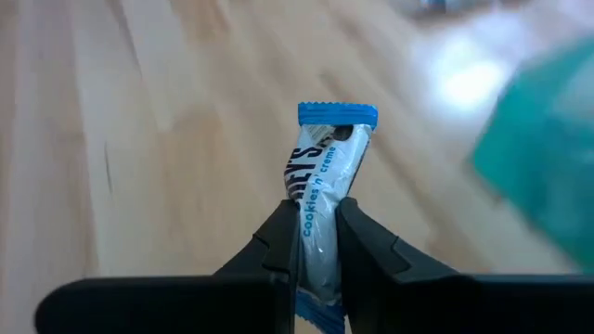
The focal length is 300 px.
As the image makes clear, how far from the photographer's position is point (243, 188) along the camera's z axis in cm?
18.3

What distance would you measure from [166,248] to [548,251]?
208 mm

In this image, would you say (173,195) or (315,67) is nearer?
(173,195)

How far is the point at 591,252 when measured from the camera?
0.156 m

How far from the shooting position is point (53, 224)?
0.168 metres

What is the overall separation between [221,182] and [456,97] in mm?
185

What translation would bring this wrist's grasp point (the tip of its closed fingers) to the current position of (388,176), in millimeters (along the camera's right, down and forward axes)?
(48, -12, 80)

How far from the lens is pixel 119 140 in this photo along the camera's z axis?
0.201 meters

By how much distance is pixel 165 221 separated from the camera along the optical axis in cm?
17.0

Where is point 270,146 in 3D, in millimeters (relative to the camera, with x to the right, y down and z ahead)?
(-17, -13, 201)

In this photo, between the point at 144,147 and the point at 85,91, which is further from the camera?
the point at 85,91

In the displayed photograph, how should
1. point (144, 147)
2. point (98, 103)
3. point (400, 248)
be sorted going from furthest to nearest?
point (98, 103) → point (144, 147) → point (400, 248)

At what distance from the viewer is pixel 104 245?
0.162 m

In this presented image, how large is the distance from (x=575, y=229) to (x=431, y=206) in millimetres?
71

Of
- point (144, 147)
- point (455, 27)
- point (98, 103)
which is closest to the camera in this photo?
point (144, 147)

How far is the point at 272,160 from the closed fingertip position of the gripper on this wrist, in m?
0.092

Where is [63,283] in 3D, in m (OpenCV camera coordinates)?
(-0.117, 0.059, 0.151)

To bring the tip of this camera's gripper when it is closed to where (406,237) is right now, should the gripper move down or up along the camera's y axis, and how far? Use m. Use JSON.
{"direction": "down", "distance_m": 0.021}

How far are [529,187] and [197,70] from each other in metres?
0.241

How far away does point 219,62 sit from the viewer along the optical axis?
0.813 ft

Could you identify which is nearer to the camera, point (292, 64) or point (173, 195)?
point (173, 195)

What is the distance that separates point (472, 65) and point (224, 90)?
0.207 metres

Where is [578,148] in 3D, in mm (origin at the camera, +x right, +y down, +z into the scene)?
(131, -8, 138)

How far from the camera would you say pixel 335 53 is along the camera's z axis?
0.257 m

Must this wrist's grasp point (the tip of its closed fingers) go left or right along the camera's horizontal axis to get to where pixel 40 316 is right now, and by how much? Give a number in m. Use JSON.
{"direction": "left", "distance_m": 0.040}

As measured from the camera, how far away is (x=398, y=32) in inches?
10.86

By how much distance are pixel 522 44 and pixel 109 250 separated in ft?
1.174
